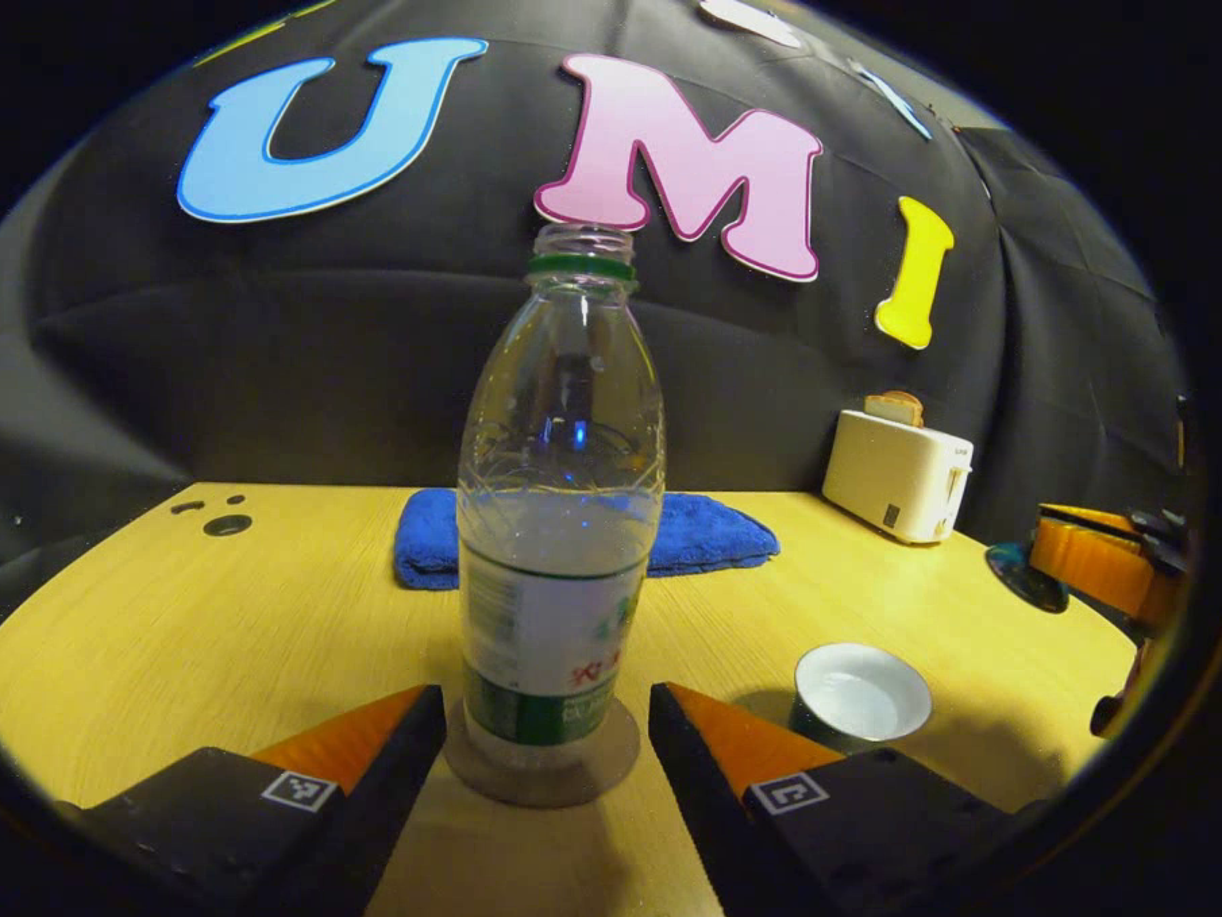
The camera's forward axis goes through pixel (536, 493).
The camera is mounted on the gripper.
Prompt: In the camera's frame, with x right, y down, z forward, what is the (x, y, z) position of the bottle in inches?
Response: (0.1, 0.0, 4.0)

